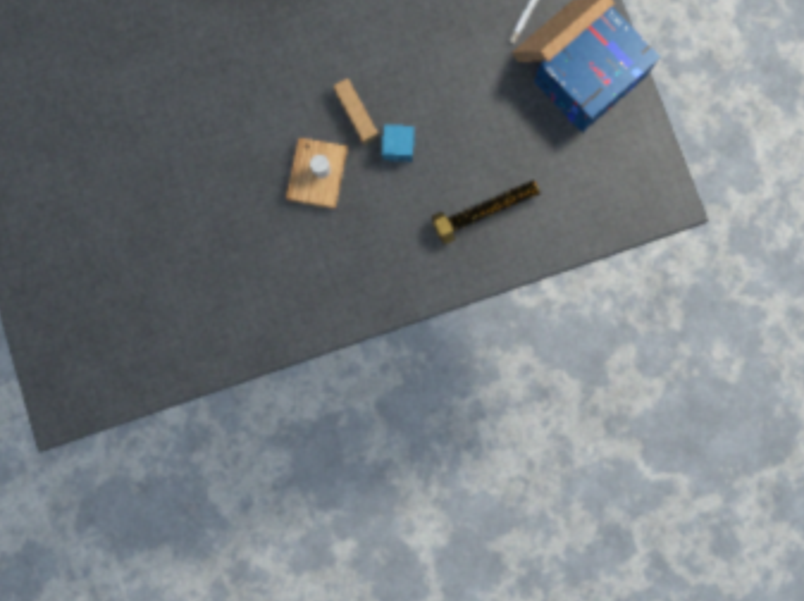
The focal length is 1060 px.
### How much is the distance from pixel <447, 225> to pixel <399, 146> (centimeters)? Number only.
10

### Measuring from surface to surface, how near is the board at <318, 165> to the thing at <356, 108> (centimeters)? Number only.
2

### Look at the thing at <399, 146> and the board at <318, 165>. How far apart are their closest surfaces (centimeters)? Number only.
4

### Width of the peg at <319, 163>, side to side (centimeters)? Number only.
2

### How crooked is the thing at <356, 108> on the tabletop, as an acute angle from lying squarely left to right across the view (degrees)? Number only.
62

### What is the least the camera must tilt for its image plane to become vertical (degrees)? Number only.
85

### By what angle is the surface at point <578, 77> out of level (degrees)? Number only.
1

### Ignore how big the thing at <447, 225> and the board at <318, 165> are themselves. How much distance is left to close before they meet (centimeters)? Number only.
11

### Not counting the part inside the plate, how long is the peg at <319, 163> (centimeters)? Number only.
3

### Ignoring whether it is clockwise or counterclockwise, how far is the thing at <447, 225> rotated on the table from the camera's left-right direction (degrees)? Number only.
24

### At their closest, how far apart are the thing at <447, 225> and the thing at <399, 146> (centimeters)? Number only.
7

